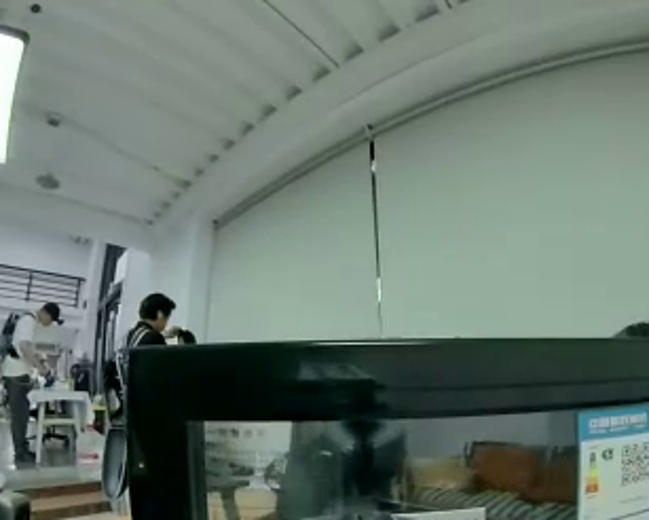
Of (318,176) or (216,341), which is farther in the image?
(216,341)

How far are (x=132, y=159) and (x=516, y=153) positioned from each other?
2942 millimetres

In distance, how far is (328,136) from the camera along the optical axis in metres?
2.15

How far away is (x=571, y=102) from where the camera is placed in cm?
125.1

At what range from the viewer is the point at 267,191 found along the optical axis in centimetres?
266.1

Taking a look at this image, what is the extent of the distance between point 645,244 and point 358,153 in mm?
1643

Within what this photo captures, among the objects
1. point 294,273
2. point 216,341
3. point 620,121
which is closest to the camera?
point 620,121

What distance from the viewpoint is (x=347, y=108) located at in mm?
1954

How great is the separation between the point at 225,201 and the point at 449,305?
2.19 m

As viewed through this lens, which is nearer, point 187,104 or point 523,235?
point 523,235

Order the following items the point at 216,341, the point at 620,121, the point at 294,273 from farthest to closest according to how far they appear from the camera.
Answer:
the point at 216,341 → the point at 294,273 → the point at 620,121

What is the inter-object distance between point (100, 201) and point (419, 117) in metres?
3.24

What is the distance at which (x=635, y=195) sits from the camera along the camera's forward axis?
956mm

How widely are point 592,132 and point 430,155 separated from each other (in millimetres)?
808

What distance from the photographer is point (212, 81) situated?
2126 millimetres

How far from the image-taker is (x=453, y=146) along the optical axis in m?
1.62

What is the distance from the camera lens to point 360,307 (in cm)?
170.4

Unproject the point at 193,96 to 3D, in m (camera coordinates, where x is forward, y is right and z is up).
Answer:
(2.227, -0.916, 1.174)

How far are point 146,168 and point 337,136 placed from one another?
185.0cm

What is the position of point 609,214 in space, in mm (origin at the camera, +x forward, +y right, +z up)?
(1008, 1100, 259)

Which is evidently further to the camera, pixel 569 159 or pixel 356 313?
pixel 356 313

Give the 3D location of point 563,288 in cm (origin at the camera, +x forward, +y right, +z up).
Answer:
(105.3, 92.8, -6.0)

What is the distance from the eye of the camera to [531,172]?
1.29m
